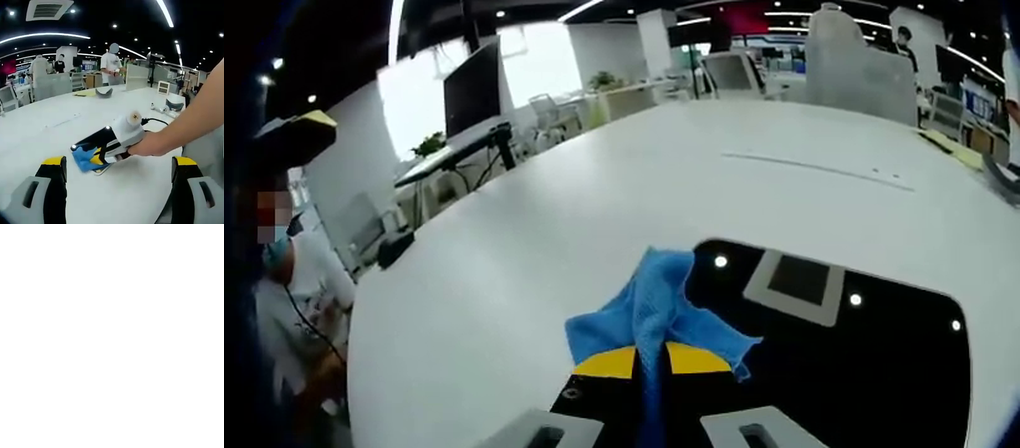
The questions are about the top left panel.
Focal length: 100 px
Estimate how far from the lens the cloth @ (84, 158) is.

0.28 m

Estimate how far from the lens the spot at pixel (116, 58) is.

1.67 m

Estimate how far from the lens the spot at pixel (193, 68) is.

4.04 m

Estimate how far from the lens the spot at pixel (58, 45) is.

4.14 m

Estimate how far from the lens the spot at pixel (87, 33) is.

3.43 m

